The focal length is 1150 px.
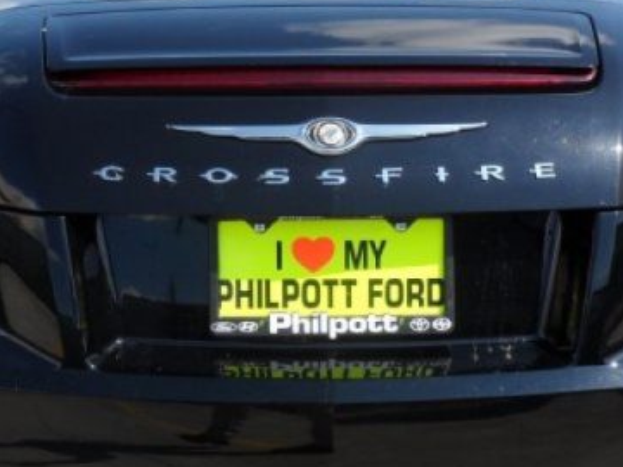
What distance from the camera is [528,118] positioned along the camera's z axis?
5.72ft

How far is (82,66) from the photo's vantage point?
1.79 meters

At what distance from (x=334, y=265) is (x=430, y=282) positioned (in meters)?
0.15

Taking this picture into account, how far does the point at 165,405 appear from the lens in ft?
5.55

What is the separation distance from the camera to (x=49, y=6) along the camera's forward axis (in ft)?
6.73

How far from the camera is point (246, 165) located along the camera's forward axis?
66.7 inches

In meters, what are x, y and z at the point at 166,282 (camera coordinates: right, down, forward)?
(-0.22, 0.07, 1.73)

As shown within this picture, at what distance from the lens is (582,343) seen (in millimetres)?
1763

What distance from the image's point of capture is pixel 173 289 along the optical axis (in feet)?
5.70

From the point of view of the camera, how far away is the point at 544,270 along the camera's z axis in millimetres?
1768

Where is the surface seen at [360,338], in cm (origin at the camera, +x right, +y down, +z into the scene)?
(7, 16, 175)

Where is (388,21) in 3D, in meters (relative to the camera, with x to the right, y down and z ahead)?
(0.13, -0.35, 1.91)

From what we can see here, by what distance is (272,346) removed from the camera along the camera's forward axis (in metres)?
1.74

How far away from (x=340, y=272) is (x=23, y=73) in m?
0.60

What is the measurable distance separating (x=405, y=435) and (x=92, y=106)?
0.68 metres

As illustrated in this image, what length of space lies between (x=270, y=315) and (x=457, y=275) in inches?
11.4

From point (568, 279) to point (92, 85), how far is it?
0.79 m

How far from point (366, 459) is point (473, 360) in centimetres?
22
